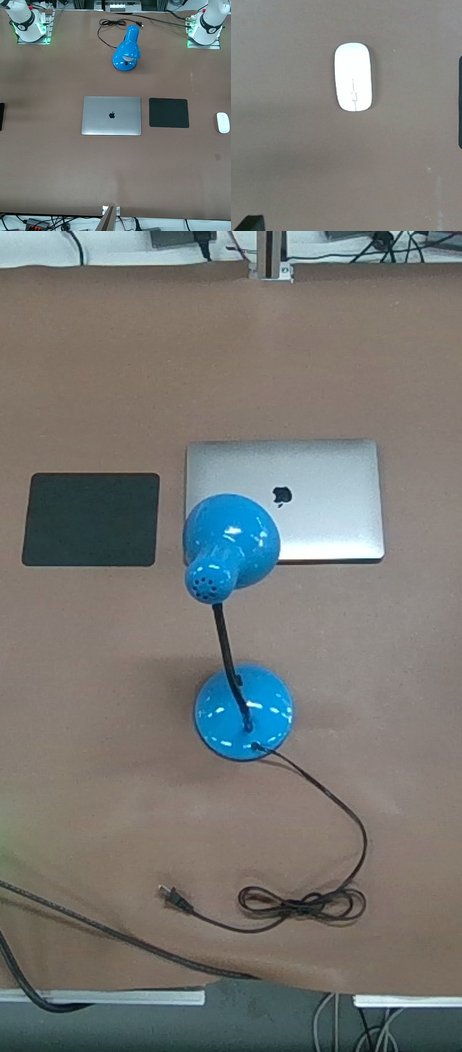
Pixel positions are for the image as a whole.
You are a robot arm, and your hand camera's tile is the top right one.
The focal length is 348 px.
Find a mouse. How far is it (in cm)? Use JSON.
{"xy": [354, 76], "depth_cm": 56.4}
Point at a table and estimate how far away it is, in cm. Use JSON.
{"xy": [237, 4], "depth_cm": 56.3}
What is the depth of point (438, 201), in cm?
60.9
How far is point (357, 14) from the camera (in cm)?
56.4
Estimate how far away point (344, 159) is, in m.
0.600
